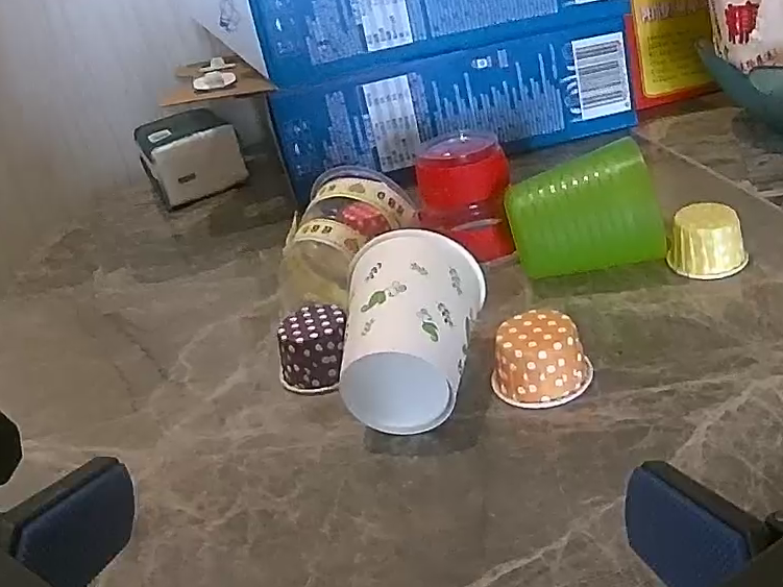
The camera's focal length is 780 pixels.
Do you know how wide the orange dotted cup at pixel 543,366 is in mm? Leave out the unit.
45
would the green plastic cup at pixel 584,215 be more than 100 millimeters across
Nope.
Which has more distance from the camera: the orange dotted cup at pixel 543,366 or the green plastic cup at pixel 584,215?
green plastic cup
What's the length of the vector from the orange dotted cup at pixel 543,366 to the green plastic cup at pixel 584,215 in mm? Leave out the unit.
113
